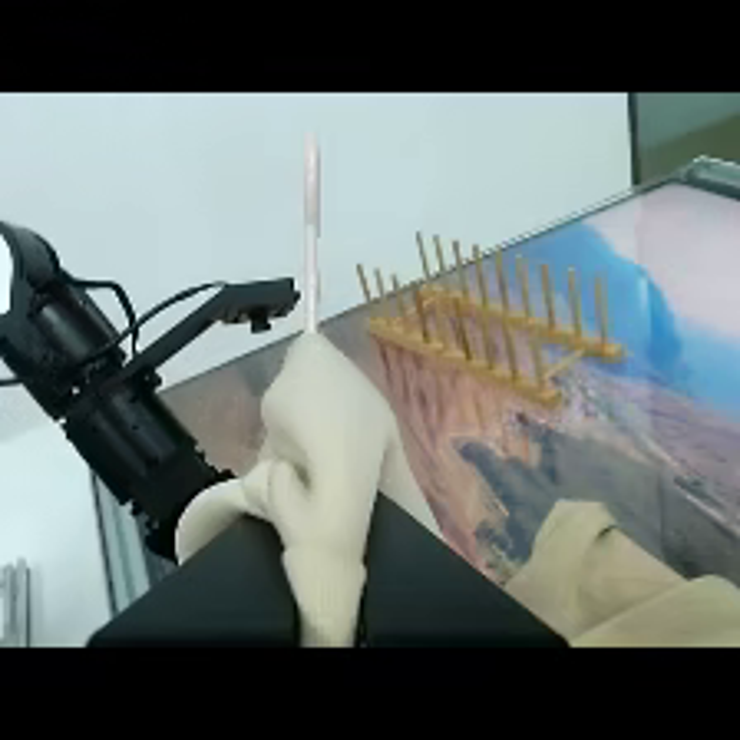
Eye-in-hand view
[request] Please report the distance between the lens and the point at (47, 592). Round it. Tell me briefly.
[reply] 81 centimeters, roughly.
[request] How far from the camera would you say the point at (616, 160) is? Round it. Tell me briefly.
[reply] 125 centimeters from the camera.
[request] What distance separates the point at (186, 242) from the point at (47, 592)? Round it. Tell me briefly.
[reply] Roughly 53 centimeters in a straight line.
[request] Compute the depth of the point at (117, 222) in camera coordinates. Round it. Tell me briefly.
[reply] I'd say 105 centimeters.
[request] What's the camera's distance to the point at (606, 236)? Round it. Tell me briefly.
[reply] I'd estimate 115 centimeters.
[request] What's the camera's distance to the point at (692, 186)? Round it. Tell me briefly.
[reply] It's 121 centimeters away.
